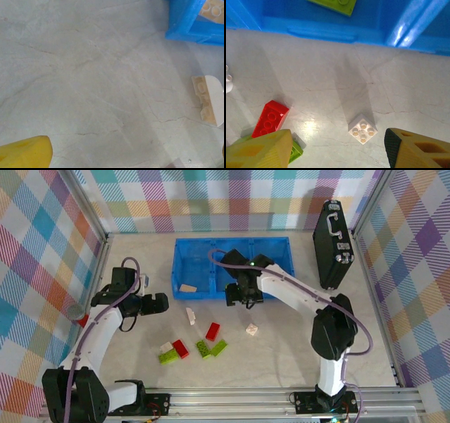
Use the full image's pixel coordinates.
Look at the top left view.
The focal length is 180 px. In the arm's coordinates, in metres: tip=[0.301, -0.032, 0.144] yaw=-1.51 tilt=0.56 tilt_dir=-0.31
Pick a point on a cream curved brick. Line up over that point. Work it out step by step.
Cream curved brick: at (210, 100)
Where the gripper would land: (113, 113)
Error right in the picture: about 0.112 m
Error up in the picture: about 0.015 m
Picture right, in the arm's axes = (cos(yaw), sin(yaw)) = (cos(-1.51), sin(-1.51)) = (0.061, -0.998)
Picture up, in the arm's axes = (-sin(yaw), cos(yaw)) = (0.998, 0.061)
Move = error right * picture right + error up * picture up = 0.112 * (0.061, -0.998) + 0.015 * (0.998, 0.061) = (0.022, -0.111) m
Goal = tip + move = (0.301, -0.032) + (0.022, -0.111) = (0.323, -0.143) m
Length of the move = sqrt(0.022^2 + (-0.111)^2) = 0.113 m
Lined up before moving (within 0.02 m)? 0.113 >= 0.02, so no
